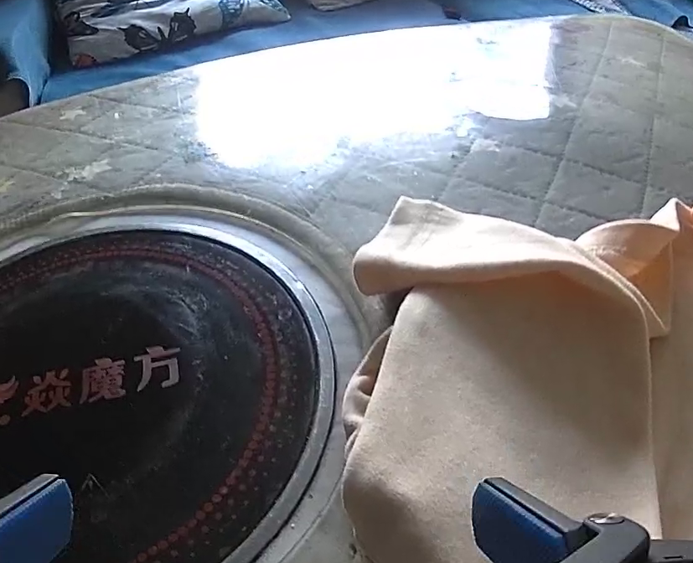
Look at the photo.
The garment seen at 605,377 is at a depth of 22.1cm.
The camera's distance to the table seen at 480,134 comes out to 40.8cm.
Depth-wise, point 41,457 exceeds point 77,548 by 3.2cm.
Point 462,462 has a depth from the camera of 20.0cm.
From where the picture was taken, point 489,466 is about 20.1cm away.
Point 612,24 appears at a camera distance of 59.9cm.
From the viewpoint of this photo, point 484,333 is 23.6cm away.
In camera coordinates, point 405,129 has a depth of 41.5cm.
